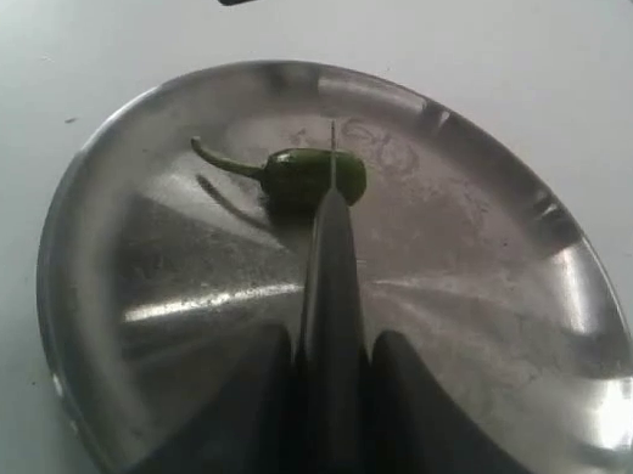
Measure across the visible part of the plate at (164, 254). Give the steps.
True span ≈ 25.9 cm
Edges: (40, 253), (616, 302)
Span in the image = √((616 − 40)² + (302 − 253)²) = 578 px
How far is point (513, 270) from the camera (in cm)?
30.2
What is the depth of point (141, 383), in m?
0.21
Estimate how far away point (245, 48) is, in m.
0.35
